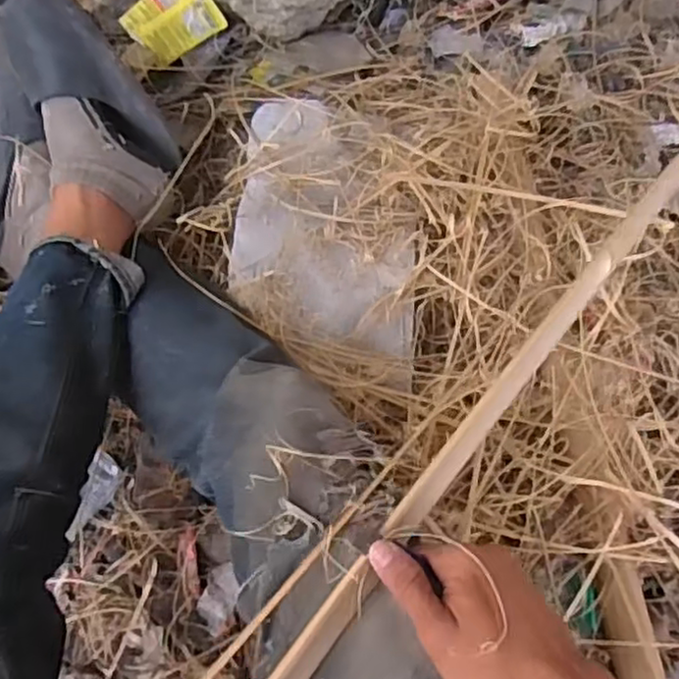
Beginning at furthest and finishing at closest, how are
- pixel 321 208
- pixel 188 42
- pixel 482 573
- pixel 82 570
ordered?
pixel 188 42
pixel 321 208
pixel 82 570
pixel 482 573

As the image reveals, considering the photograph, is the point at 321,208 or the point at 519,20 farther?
the point at 519,20

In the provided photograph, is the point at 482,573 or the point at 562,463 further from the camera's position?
the point at 562,463

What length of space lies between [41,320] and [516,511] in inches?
18.39

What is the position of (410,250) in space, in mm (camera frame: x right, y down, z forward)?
(74, -92, 724)

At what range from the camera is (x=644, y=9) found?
1.011 meters

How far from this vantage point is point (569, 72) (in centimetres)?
94.5

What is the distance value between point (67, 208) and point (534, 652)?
569mm

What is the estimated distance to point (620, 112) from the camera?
35.73 inches

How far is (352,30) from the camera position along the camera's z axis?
992mm

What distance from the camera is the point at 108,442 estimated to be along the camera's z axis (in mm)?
722

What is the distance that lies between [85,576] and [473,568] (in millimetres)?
435

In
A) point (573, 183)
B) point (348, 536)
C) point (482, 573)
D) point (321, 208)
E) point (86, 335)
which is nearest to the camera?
point (482, 573)

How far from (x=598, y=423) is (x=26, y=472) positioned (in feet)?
1.601

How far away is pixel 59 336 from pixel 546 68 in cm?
73.2

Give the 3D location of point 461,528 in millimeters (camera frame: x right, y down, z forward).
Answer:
(106, 164, 599)

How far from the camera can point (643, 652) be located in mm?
603

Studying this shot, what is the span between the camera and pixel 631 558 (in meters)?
0.654

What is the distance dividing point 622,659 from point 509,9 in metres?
0.852

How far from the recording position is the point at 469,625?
0.389 m

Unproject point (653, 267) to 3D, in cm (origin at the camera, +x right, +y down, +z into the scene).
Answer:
(36.4, -8.3, 80.6)

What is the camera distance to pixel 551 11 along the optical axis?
100.4cm

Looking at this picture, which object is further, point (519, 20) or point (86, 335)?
point (519, 20)
